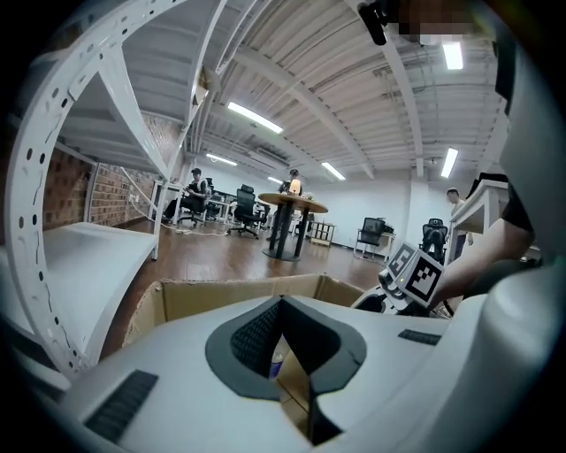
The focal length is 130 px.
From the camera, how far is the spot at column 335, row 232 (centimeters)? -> 493.7
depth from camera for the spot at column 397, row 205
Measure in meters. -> 3.407
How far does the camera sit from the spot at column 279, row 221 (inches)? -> 77.9
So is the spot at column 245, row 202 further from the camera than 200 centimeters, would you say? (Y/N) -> Y
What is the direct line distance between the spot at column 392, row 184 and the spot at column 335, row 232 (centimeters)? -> 262.4
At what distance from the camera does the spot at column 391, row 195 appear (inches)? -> 140.6
